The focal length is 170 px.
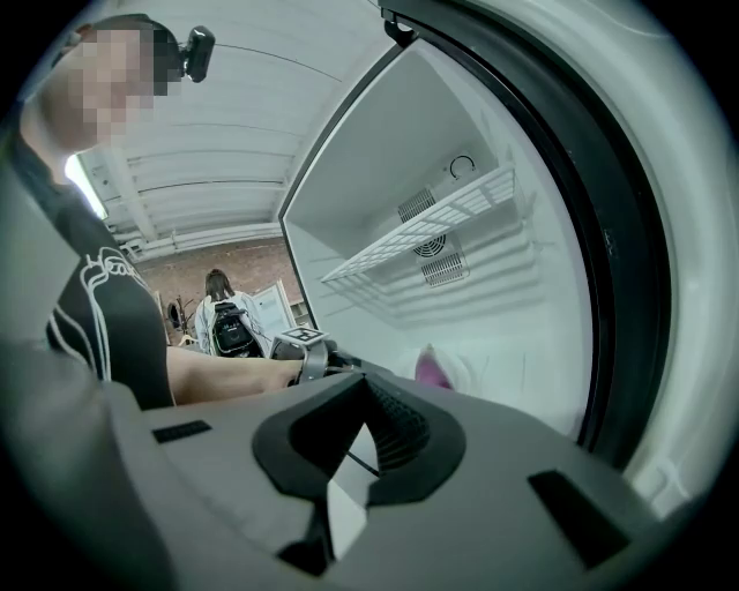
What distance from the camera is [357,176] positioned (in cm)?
28.2

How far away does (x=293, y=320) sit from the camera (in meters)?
1.845

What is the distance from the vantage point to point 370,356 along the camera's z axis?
40.3cm

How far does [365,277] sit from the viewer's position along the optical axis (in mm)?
451

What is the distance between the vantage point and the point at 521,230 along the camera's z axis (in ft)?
0.748

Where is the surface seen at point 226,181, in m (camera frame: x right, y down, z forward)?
(-1.801, -1.372, 1.632)

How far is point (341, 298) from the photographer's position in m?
0.393

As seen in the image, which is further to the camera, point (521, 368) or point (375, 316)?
point (375, 316)

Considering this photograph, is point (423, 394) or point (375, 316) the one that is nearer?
point (423, 394)

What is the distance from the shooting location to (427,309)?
0.401 metres

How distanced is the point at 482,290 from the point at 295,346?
345 mm

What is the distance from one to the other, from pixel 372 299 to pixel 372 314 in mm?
39

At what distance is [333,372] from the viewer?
223 mm

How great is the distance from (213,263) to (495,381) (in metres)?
3.247

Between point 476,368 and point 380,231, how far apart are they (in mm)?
378

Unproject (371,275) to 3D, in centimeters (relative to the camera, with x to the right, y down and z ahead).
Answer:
(0.5, -3.9, 46.1)
